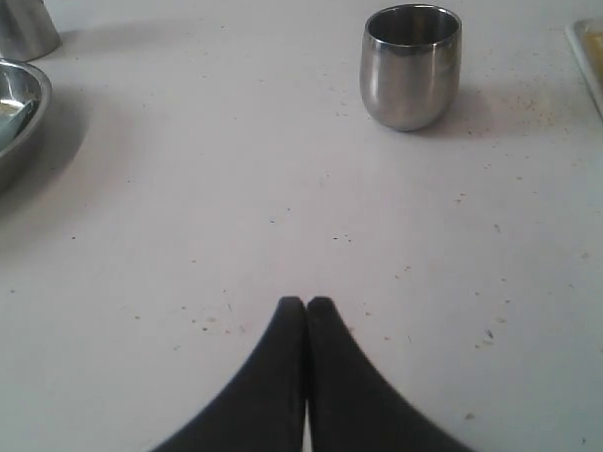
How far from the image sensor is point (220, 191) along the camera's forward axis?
13.58 inches

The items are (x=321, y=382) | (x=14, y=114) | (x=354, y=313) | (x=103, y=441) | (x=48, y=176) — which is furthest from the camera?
(x=14, y=114)

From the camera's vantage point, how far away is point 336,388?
79 mm

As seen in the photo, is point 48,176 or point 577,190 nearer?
point 577,190

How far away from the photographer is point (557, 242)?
288 mm

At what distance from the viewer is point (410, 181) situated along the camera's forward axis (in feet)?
1.102

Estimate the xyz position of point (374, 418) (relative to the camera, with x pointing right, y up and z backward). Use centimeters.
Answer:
(1.0, -2.7, -7.0)

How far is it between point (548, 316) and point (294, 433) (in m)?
0.226

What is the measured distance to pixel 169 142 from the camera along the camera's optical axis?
0.393 metres

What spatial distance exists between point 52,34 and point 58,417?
0.447 m

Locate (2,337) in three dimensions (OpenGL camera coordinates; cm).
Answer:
(-16.2, -6.0, -27.1)

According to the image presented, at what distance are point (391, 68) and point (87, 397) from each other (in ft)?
0.880

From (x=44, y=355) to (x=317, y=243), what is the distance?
160 millimetres

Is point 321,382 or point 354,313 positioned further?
point 354,313

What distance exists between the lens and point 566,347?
0.790 feet

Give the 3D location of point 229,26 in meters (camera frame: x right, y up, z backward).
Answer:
(-0.081, 0.225, -0.544)

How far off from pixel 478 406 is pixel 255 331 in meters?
0.112

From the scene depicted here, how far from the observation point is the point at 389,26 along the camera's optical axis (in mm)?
363

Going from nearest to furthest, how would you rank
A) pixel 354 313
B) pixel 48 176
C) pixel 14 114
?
pixel 354 313
pixel 48 176
pixel 14 114

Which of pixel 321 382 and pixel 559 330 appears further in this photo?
pixel 559 330

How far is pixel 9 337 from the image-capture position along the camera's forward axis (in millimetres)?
271

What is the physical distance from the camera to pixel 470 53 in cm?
45.3

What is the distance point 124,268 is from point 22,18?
348mm
